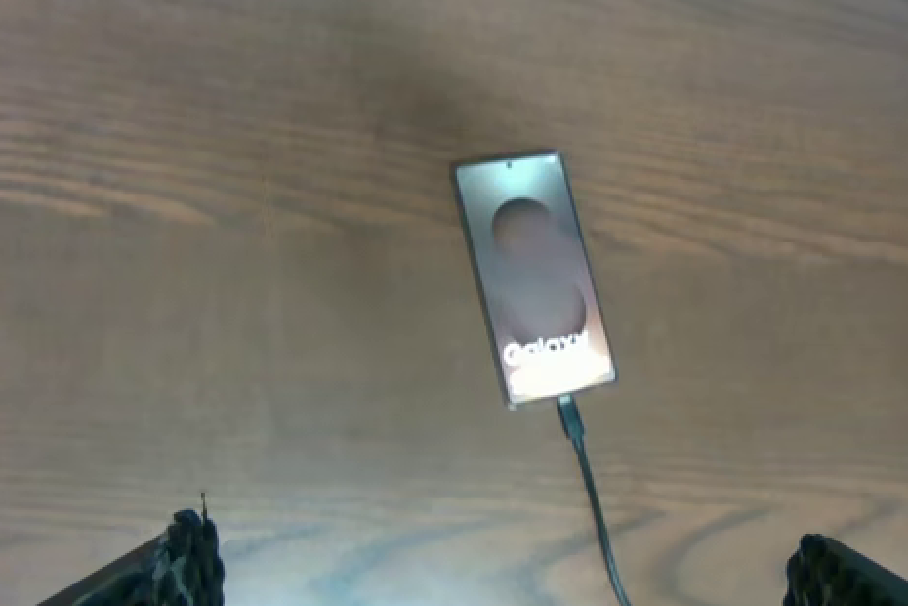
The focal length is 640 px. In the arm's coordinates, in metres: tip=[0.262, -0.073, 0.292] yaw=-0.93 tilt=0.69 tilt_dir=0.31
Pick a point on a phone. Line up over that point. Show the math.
Phone: pixel (516, 206)
Going straight down, the gripper lands at: (384, 494)
Error right in the image ≈ 0.077 m
Error up in the image ≈ 0.188 m
Image right, in the arm's axes = (cos(yaw), sin(yaw)) = (cos(-0.93), sin(-0.93)) = (0.598, -0.802)
Image up, in the arm's axes = (-sin(yaw), cos(yaw)) = (0.802, 0.598)
Move = error right × image right + error up × image up = 0.077 × (0.598, -0.802) + 0.188 × (0.802, 0.598) = (0.197, 0.051) m
Target = tip + move = (0.262, -0.073) + (0.197, 0.051) = (0.459, -0.022) m
Length of the move = √(0.197² + 0.051²) = 0.203 m
Lined up before the move (within 0.02 m)? 0.203 ≥ 0.02, so no
